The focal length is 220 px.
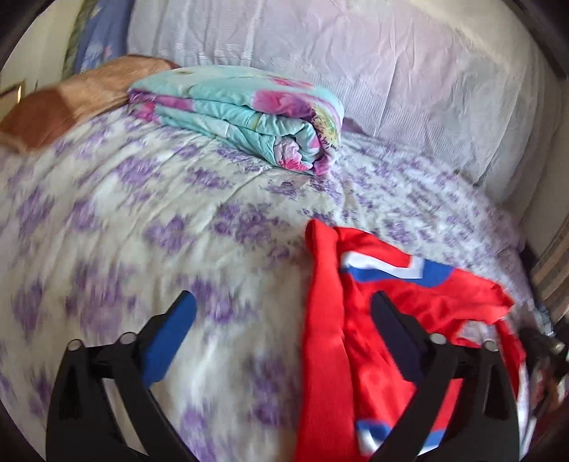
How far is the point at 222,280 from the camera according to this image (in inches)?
6.38

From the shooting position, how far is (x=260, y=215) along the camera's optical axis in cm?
23.1

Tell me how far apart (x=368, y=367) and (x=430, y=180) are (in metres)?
0.632

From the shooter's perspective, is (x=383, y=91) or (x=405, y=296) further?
(x=383, y=91)

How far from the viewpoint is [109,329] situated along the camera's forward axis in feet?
0.329

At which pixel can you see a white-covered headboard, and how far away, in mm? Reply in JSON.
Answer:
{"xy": [391, 71], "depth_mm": 478}

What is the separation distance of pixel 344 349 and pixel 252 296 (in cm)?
7.8

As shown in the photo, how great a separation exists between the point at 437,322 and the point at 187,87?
1.655 feet

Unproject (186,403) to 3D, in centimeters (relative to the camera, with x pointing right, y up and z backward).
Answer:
(-5.5, -9.8, -8.8)

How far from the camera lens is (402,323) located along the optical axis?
7.7 centimetres

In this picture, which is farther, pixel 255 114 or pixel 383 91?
pixel 383 91

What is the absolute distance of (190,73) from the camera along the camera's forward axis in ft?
1.053

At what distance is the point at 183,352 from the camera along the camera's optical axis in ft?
0.368

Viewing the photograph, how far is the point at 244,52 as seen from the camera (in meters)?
0.518

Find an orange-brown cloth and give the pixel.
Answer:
[68,107]

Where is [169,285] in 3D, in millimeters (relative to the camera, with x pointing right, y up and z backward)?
(-84, -38, -144)

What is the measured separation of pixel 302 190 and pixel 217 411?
0.866 feet

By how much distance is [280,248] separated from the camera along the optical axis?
20.1 cm

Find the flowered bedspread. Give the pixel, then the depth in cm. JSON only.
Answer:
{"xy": [149, 227], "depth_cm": 17.4}

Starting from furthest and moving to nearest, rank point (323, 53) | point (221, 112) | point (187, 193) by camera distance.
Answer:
point (323, 53) → point (221, 112) → point (187, 193)
